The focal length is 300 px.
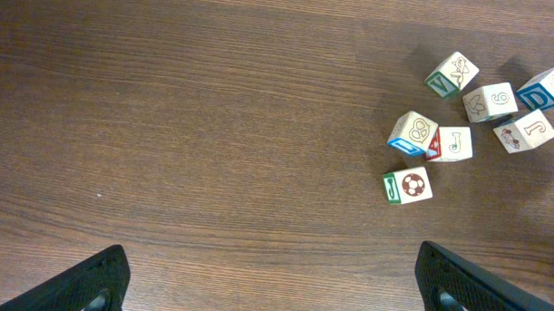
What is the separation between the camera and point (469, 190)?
0.304m

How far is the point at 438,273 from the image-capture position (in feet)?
0.275

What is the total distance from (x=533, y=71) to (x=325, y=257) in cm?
31.1

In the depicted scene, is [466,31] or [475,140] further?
[466,31]

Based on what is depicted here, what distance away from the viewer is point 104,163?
30.0 cm

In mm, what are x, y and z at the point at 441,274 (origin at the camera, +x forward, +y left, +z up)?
(82, -46, -33)

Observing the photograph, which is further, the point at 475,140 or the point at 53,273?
the point at 475,140

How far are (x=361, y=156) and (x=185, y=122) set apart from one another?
0.188 metres

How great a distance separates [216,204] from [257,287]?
91 millimetres

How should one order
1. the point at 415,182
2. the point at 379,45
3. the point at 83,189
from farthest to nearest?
the point at 379,45, the point at 83,189, the point at 415,182

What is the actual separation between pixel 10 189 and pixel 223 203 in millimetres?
217

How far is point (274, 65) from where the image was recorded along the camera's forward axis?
32.2cm

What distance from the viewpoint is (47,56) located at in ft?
1.043

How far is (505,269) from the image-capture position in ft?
0.958

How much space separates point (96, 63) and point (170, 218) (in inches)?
7.45

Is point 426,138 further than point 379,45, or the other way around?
point 379,45

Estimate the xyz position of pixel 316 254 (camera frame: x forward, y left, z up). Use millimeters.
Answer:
(290, -39, -97)

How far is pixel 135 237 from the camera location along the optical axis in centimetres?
28.9

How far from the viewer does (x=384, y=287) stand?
0.940ft

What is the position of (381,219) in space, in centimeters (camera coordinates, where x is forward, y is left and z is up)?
(29.7, -10.5, -6.5)

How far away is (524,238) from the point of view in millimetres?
298

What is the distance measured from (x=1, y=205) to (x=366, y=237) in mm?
368

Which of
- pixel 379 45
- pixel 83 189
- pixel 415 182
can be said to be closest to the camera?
pixel 415 182
